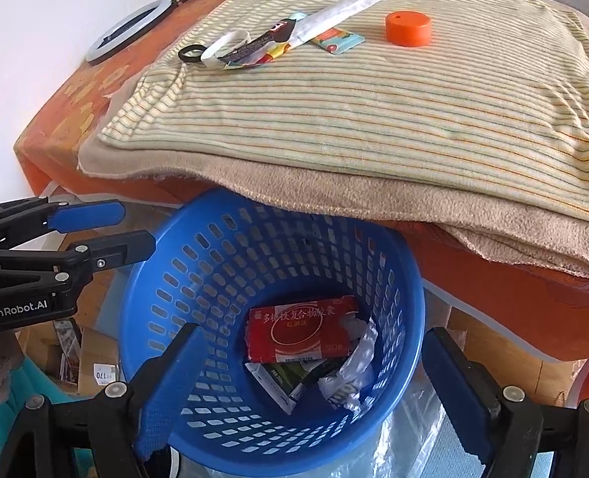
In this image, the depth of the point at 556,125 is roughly 16 centimeters.
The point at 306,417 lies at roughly 36 centimeters from the camera.
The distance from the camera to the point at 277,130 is 22 centimeters.
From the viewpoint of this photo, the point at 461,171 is 16 centimeters away.
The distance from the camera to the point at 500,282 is 21 centimeters.
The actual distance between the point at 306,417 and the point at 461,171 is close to 34 centimeters.
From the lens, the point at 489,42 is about 23 centimeters away.
